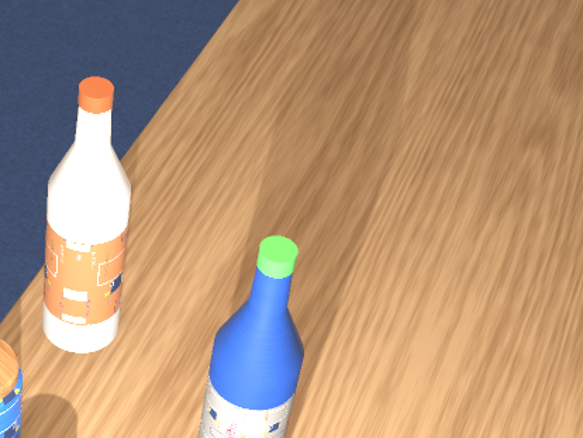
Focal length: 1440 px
- If you measured from the camera, would the bottle located at (249, 390) or the spot at pixel (258, 65) be closer?
= bottle located at (249, 390)
- What is the distance between the spot at pixel (137, 158) and the bottle located at (249, 390), measured point to point in meters? Digits only.
= 0.52
- distance from camera to the spot at pixel (296, 290) in meters? Digits only.
= 1.51
- With the spot at pixel (13, 379) as zero, what's the depth of the spot at pixel (52, 119) in meters? Digits only.
= 1.61
- How far is the spot at pixel (251, 396) from me, looking through this camera in meters? Digits only.
= 1.18
- Which is farther out, the spot at pixel (13, 413) or the spot at pixel (137, 158)?
= spot at pixel (137, 158)
- In three-dimensional space, how far apart are the spot at pixel (13, 379) and the spot at pixel (258, 65) in meters? Digits only.
= 0.68
